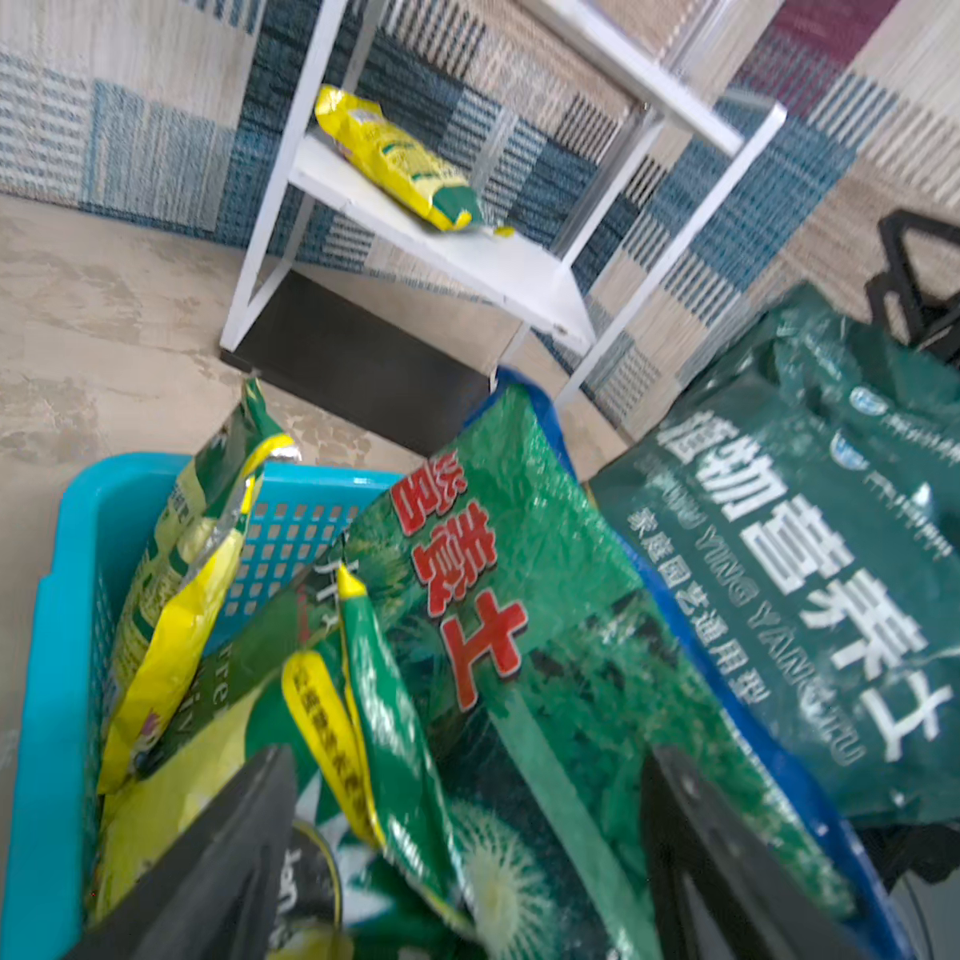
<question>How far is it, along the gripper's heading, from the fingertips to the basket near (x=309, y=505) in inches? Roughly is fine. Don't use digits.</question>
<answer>eight inches</answer>
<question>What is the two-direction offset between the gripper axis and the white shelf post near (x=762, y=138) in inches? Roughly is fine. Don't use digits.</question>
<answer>right by eight inches; up by four inches</answer>
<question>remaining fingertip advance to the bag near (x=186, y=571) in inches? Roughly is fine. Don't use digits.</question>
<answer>four inches</answer>
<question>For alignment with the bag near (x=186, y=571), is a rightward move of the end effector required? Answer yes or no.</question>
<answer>no</answer>
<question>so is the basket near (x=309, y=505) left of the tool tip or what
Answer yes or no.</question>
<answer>yes</answer>
